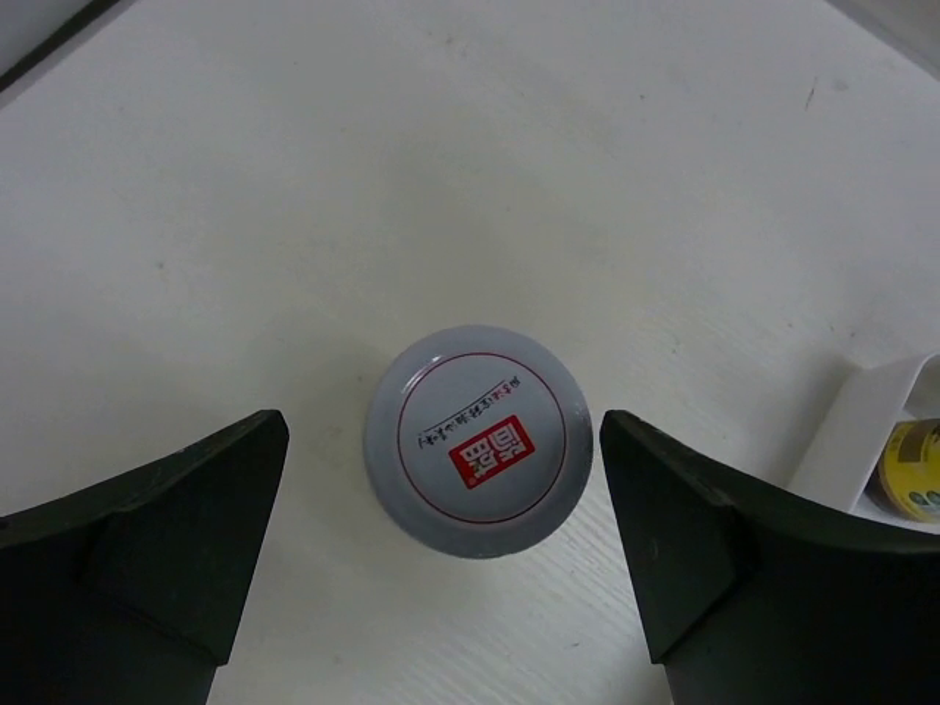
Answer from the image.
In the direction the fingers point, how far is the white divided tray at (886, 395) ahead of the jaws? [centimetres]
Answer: Approx. 5.6 cm.
